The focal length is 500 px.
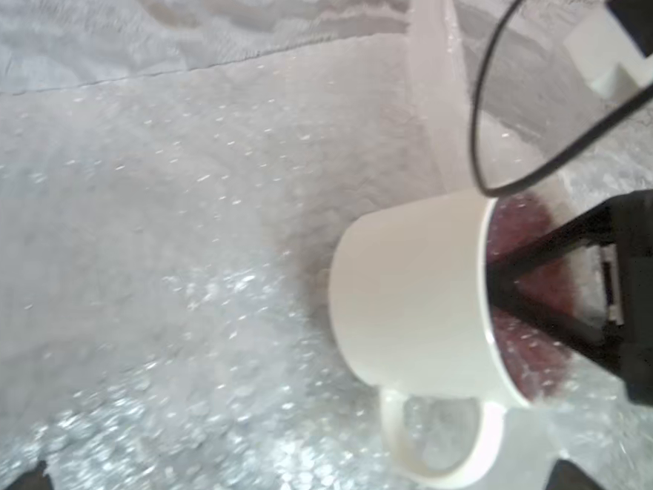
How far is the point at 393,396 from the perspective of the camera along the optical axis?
0.232m

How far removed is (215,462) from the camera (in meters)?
0.220

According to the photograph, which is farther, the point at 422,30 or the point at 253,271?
the point at 422,30

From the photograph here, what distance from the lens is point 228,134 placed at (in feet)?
0.886

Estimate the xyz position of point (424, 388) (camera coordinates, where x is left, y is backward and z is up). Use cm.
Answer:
(-3.9, -21.2, -5.4)

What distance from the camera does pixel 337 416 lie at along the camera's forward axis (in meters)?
0.246

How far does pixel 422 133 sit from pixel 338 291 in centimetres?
14.2

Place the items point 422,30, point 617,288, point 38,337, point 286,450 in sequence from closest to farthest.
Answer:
point 617,288 → point 38,337 → point 286,450 → point 422,30

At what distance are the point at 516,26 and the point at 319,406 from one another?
12.93 inches

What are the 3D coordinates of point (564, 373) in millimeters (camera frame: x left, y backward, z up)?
(-95, -211, -47)

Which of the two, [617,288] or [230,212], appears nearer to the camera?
[617,288]

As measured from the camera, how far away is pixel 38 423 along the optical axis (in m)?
0.198

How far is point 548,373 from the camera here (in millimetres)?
208

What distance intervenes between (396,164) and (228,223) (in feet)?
0.375

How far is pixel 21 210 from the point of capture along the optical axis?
0.217 m

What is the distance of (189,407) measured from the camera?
22.2 cm

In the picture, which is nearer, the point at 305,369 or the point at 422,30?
the point at 305,369

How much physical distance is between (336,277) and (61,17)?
197 mm

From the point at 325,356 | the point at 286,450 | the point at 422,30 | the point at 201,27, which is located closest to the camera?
the point at 286,450

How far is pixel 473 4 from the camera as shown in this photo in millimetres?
392

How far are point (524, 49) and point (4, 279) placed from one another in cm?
38.7

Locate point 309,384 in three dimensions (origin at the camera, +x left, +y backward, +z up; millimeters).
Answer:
(9, -246, -62)

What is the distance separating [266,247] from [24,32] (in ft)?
0.538
